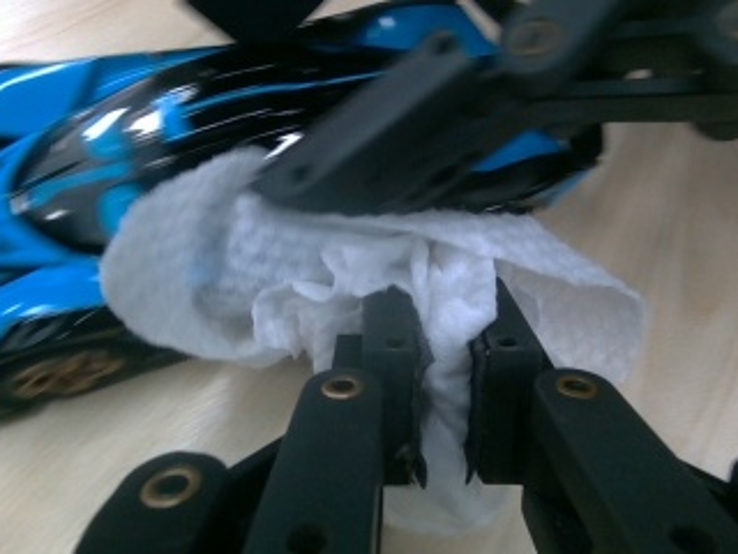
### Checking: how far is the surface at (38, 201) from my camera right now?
The camera is separated from the surface at (38, 201) by 95 mm.

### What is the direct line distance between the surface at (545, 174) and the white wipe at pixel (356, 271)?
The Euclidean distance from the surface at (545, 174) to the white wipe at pixel (356, 271) measures 50 mm.

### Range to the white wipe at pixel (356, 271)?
The depth of the white wipe at pixel (356, 271) is 79 mm.

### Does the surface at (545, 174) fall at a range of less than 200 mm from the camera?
yes

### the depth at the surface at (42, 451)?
The camera sees the surface at (42, 451) at a depth of 97 mm.

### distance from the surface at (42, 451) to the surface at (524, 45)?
The segment joining the surface at (42, 451) and the surface at (524, 45) has a length of 109 mm.

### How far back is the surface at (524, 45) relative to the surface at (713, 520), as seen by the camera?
Subtracting the depth of the surface at (713, 520) from that of the surface at (524, 45) gives 23 mm.

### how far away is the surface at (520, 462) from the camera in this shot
The surface at (520, 462) has a depth from the camera of 68 mm.

